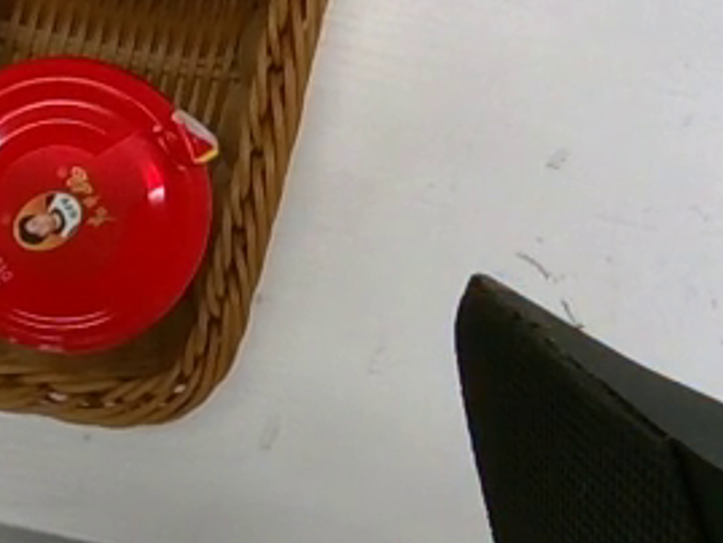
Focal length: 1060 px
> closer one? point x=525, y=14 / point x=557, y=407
Point x=557, y=407
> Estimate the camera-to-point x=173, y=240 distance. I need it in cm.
About 22.9 centimeters
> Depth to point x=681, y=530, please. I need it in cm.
About 9.0 centimeters
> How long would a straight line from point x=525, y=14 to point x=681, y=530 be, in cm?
About 31.2 centimeters
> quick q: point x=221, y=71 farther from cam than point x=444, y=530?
No
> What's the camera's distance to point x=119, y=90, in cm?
About 22.1 centimeters
